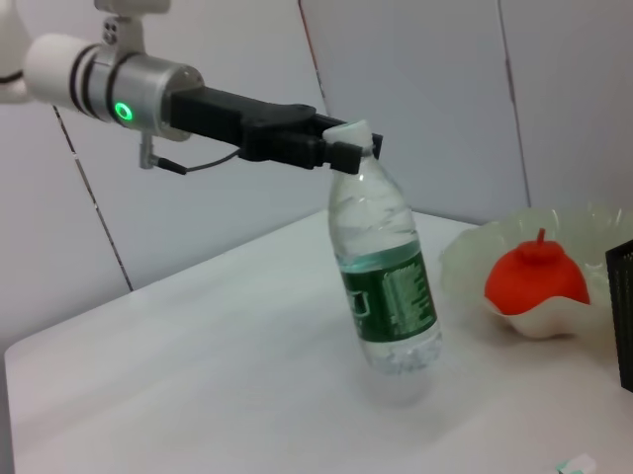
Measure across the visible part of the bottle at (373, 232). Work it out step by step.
True size ≈ 18.9 cm
Opposite edges: (343, 124), (412, 372)
Size in pixels = √((412 - 343)² + (372 - 124)²) = 257 px
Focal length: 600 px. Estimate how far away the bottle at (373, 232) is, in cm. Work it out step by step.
Depth = focal length × true size / size in pixels = 600 × 18.9 / 257 = 44.1 cm
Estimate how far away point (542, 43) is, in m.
0.609
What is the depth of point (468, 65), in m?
0.708
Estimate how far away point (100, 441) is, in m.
0.557
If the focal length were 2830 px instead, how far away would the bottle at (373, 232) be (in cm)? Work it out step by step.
Depth = focal length × true size / size in pixels = 2830 × 18.9 / 257 = 208.1 cm
